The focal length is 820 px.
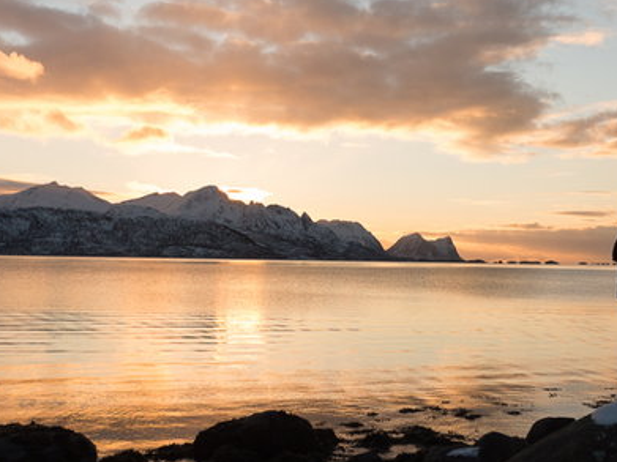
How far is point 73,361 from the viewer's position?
33.4 metres

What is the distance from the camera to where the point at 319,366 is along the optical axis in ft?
110

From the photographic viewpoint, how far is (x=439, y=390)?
89.7 ft

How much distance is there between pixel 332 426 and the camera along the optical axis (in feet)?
71.1

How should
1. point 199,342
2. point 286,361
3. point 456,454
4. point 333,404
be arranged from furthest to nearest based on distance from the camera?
point 199,342 → point 286,361 → point 333,404 → point 456,454

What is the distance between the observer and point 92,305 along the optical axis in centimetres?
6588

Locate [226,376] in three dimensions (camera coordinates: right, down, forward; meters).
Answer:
(-2.90, 5.22, 30.39)

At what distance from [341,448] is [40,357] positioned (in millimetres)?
19347

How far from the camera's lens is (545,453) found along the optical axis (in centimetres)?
913

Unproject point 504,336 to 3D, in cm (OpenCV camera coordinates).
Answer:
(1093, 588, 4547)

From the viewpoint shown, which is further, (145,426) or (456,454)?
(145,426)

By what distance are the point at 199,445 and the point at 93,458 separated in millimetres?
2297

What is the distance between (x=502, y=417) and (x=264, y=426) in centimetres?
803

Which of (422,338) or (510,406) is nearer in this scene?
(510,406)

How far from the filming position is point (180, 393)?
26674 mm

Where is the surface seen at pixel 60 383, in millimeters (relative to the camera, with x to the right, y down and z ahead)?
(-8035, 4983, 27990)

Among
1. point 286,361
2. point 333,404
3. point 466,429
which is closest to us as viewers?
point 466,429

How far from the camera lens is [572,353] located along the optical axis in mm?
37232

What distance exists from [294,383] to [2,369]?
10612 mm

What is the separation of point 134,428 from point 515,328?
33555 millimetres

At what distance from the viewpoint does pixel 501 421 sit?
71.7 feet

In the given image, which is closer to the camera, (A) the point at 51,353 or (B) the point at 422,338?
(A) the point at 51,353

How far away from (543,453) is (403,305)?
65263 mm
